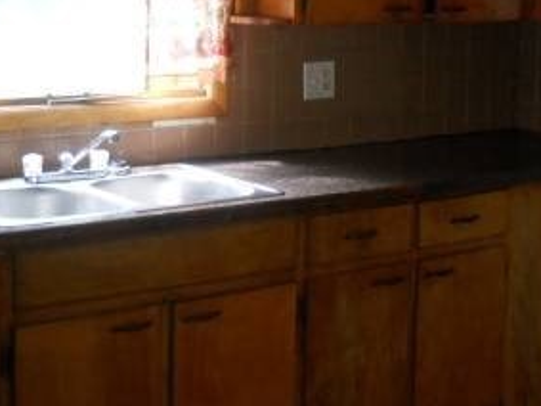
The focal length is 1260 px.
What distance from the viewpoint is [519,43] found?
454cm

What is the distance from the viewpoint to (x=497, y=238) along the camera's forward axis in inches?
147

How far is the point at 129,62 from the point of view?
12.1ft

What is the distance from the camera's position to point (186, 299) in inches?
122

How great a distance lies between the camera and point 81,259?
9.53ft

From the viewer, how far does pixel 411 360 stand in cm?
361

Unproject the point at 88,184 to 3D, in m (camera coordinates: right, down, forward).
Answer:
(-0.50, -0.05, 3.44)

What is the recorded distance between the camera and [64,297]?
2900mm

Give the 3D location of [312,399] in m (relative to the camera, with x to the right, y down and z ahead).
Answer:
(0.11, 0.53, 3.42)

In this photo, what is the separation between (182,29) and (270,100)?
416mm

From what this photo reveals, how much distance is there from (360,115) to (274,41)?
0.44 metres

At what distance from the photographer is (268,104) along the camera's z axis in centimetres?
395

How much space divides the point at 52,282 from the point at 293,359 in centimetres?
77

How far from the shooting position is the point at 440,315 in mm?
3646

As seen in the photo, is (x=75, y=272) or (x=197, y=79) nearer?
(x=75, y=272)

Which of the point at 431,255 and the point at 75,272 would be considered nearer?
the point at 75,272

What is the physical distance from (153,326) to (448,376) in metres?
1.05

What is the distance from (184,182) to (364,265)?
0.56m

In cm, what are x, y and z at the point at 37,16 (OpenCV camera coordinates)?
(-65, -52, 349)

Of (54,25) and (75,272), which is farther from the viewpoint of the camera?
(54,25)

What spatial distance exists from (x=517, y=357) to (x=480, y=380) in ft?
0.54
